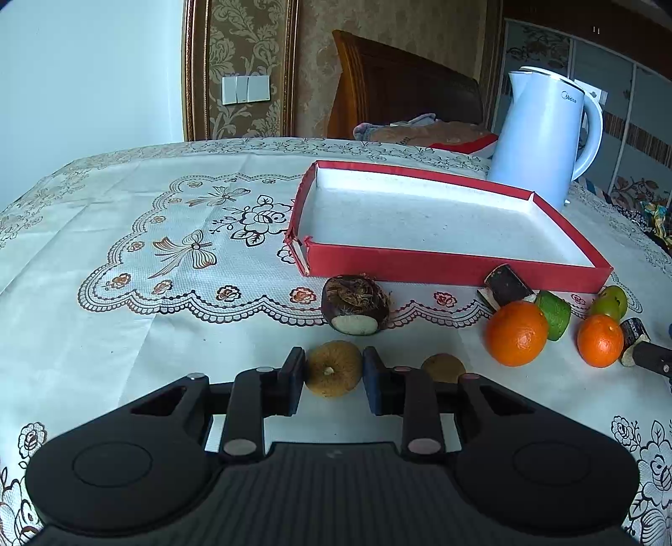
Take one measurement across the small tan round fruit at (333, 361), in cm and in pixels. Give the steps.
True size ≈ 2.6 cm
Edges: (333, 341), (333, 396)
Apparent size = 396 - 341 = 55 px
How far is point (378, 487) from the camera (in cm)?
4.9
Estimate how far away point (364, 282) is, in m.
0.200
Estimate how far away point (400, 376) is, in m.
0.102
